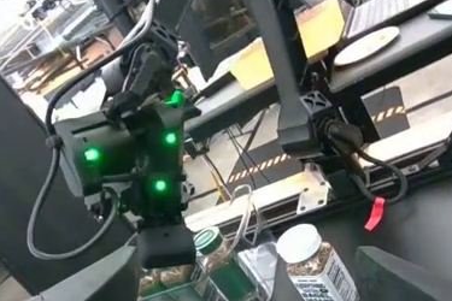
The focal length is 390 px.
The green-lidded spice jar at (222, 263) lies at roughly 498mm from the camera.
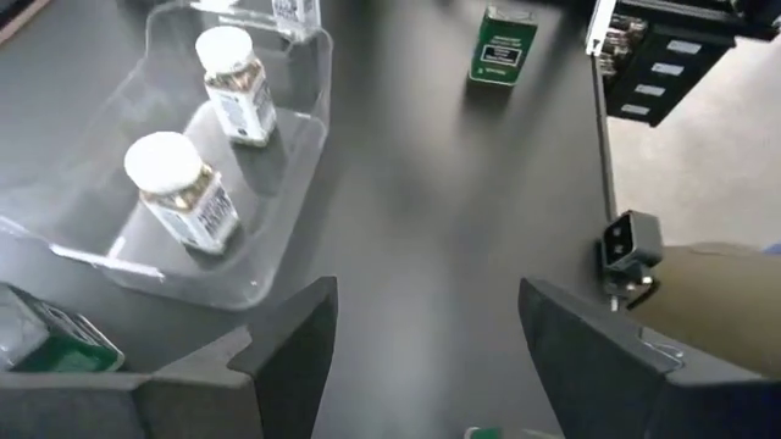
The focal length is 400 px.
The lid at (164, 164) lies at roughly 266mm from the camera.
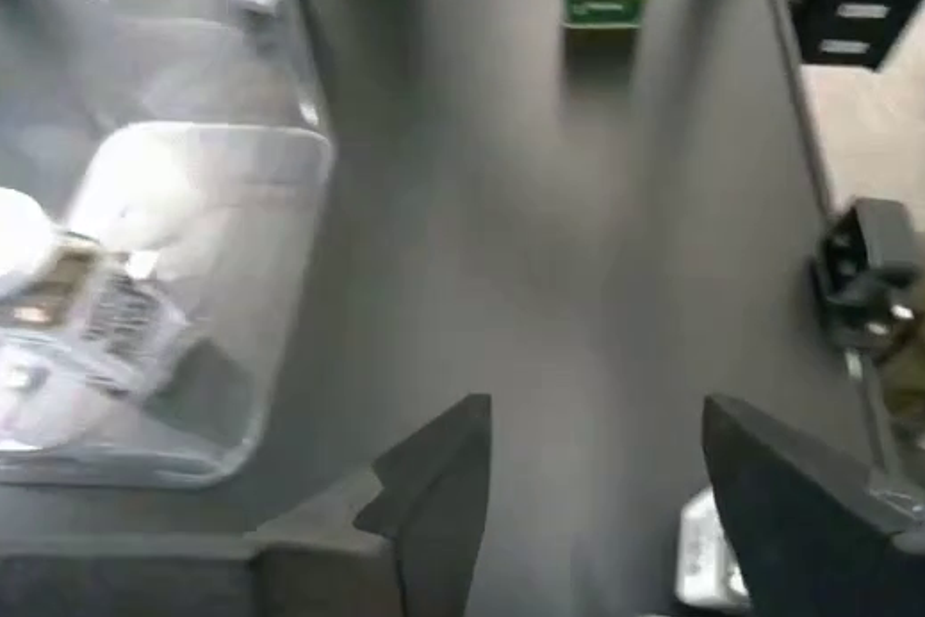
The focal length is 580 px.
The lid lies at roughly 207mm from the camera.
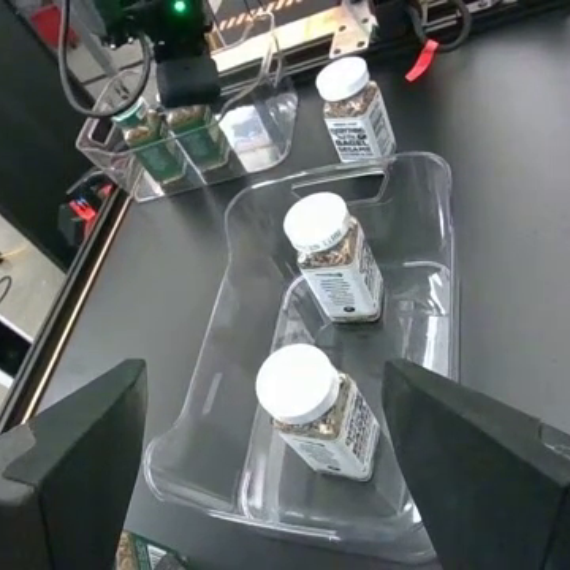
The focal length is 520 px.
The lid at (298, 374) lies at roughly 287mm from the camera.
